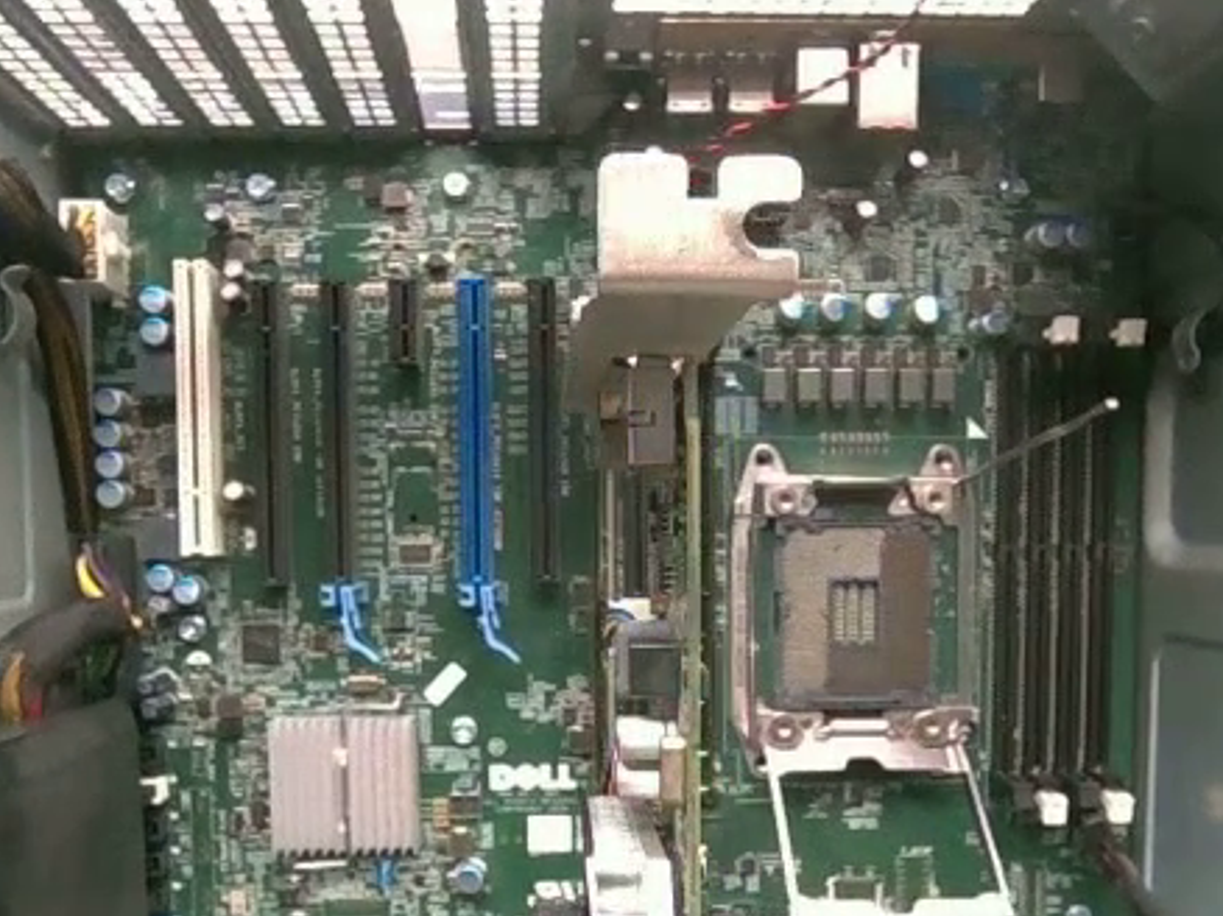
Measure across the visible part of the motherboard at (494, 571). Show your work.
True size ≈ 30.4 cm
Endpoints: (143, 581), (1134, 554)
Apparent size = sqrt((1134 - 143)^2 + (581 - 554)^2) = 991 px
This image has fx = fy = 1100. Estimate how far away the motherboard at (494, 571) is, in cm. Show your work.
Distance from the camera = focal length * true size / apparent size = 1100 * 30.4 / 991 = 33.7 cm
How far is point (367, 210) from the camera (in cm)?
32.9
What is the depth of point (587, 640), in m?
0.338
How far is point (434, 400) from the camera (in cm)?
33.2
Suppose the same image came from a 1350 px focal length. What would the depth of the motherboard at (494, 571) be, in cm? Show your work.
Distance from the camera = focal length * true size / apparent size = 1350 * 30.4 / 991 = 41.4 cm
